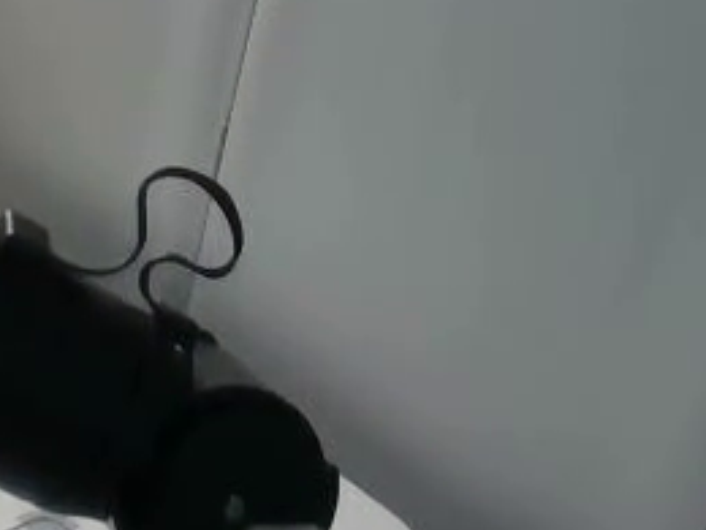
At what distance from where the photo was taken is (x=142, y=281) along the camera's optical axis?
3.746 feet

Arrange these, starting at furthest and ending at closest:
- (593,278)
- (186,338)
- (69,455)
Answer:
(593,278) → (186,338) → (69,455)

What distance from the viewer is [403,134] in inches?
37.79

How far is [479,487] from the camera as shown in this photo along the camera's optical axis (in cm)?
97.5

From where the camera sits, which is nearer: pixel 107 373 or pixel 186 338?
pixel 107 373

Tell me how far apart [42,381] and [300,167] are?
2.134 feet

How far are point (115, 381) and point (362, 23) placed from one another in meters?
0.602

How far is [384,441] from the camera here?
3.349ft

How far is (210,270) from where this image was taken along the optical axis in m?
1.098

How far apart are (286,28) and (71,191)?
0.253m

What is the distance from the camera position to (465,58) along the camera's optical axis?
0.918 metres

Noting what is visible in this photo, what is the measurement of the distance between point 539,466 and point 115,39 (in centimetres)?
41.3

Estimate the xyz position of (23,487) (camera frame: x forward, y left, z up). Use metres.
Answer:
(0.390, 0.077, -0.052)

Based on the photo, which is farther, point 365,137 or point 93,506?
point 365,137

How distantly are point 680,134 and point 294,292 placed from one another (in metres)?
0.305

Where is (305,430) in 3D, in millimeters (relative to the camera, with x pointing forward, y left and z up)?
(417, 12, -42)

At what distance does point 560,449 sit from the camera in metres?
0.929

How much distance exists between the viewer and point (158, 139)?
43.43 inches

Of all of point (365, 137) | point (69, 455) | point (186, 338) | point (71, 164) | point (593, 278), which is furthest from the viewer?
point (71, 164)

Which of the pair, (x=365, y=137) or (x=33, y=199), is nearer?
(x=365, y=137)

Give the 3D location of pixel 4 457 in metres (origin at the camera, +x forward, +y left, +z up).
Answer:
(0.380, 0.080, -0.044)

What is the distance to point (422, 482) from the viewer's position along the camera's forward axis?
3.301ft

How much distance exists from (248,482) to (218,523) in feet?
0.040
